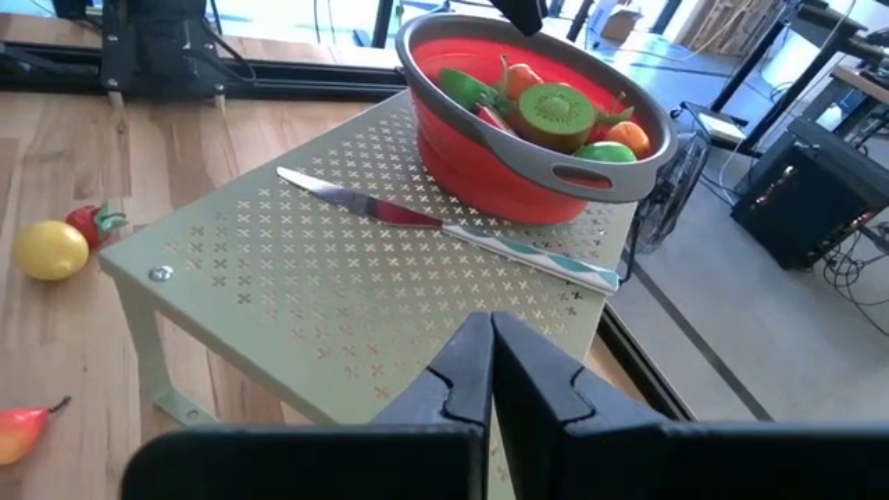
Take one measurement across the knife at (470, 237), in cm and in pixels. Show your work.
True size: about 22.6 cm
Edges: (282, 178), (618, 285)
Size in the image = sqrt((618 - 282)^2 + (285 - 178)^2) = 353 px
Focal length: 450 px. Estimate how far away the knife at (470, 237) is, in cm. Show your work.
Depth = focal length * true size / size in the image = 450 * 22.6 / 353 = 28.8 cm
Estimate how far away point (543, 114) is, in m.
0.273
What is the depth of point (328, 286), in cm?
23.5
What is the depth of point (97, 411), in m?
0.296
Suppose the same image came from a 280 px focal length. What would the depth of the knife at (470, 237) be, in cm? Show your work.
Depth = focal length * true size / size in the image = 280 * 22.6 / 353 = 17.9 cm
